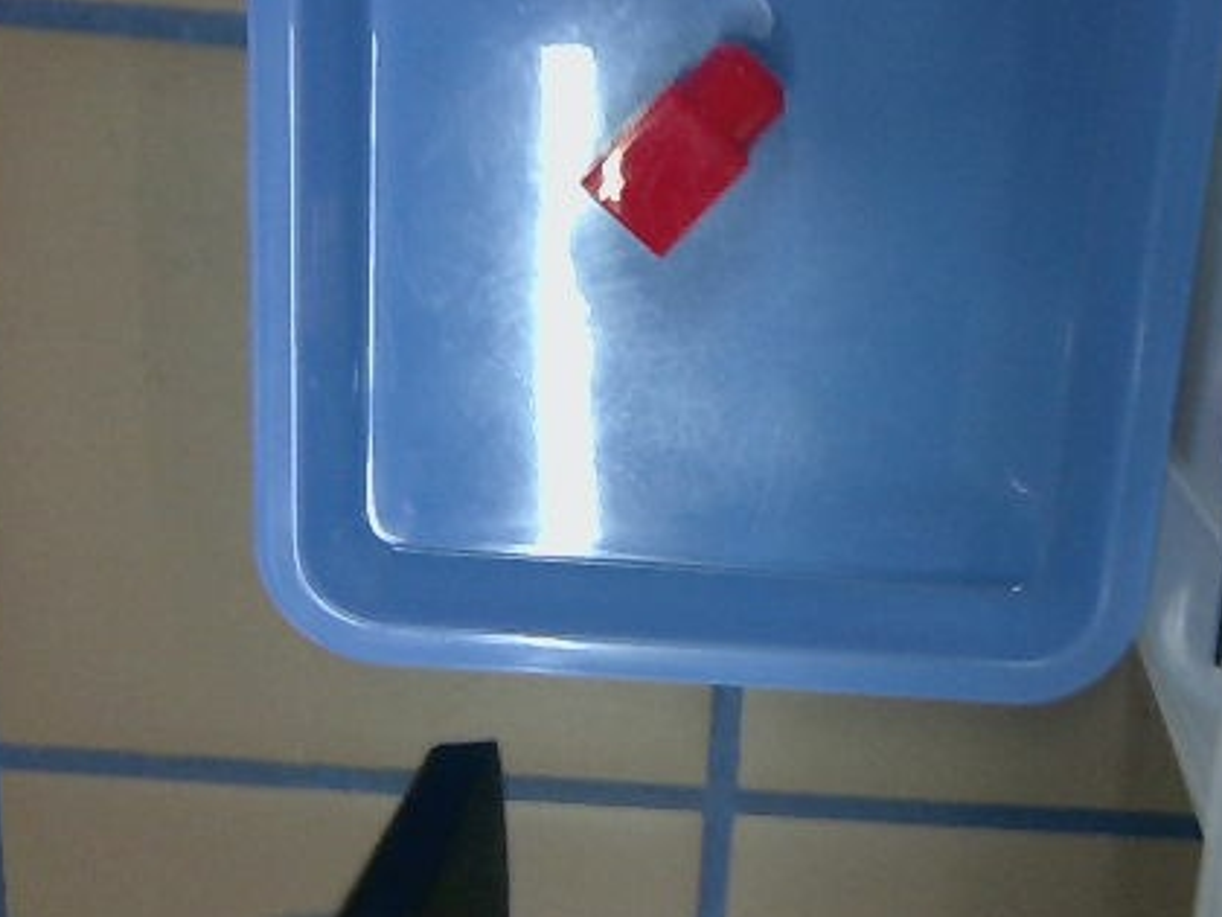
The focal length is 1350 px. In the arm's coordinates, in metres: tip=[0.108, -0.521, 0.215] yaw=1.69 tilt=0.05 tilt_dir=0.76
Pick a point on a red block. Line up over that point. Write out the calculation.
Red block: at (673, 161)
Spot straight below the gripper: (827, 372)
Error right in the picture ≈ -0.040 m
Error up in the picture ≈ 0.059 m
Picture right, in the arm's axes = (cos(yaw), sin(yaw)) = (cos(1.69), sin(1.69)) = (-0.119, 0.993)
Picture up, in the arm's axes = (-sin(yaw), cos(yaw)) = (-0.993, -0.119)
Move = error right * picture right + error up * picture up = -0.040 * (-0.119, 0.993) + 0.059 * (-0.993, -0.119) = (-0.054, -0.047) m
Target = tip + move = (0.108, -0.521) + (-0.054, -0.047) = (0.054, -0.568) m
Distance to move = sqrt((-0.054)^2 + (-0.047)^2) = 0.072 m
Lined up to begin with (within 0.02 m)? 0.072 >= 0.02, so no
